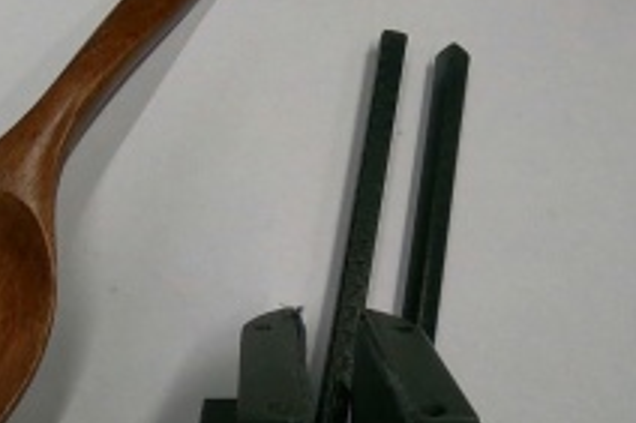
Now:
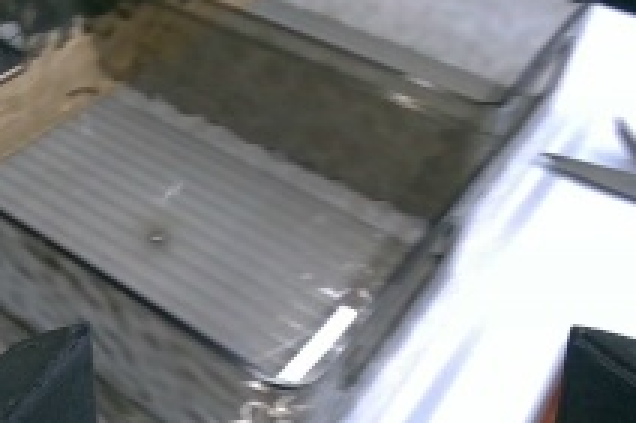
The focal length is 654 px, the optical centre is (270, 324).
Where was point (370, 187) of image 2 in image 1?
out of view
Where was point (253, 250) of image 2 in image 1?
out of view
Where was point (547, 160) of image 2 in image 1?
out of view
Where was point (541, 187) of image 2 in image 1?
out of view
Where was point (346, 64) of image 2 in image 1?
out of view
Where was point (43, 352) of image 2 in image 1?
on the gripper
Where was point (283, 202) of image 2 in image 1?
out of view
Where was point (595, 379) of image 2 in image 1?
on the gripper
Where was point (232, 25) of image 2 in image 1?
out of view
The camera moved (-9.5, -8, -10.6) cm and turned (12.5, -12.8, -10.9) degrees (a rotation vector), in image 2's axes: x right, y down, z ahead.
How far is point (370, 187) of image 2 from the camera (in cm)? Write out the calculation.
Same point in image 1: out of view, so can't triangulate
Depth by eye ~ 33.2 cm
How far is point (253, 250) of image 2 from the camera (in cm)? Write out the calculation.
Same point in image 1: out of view, so can't triangulate
Depth by eye ~ 32.2 cm
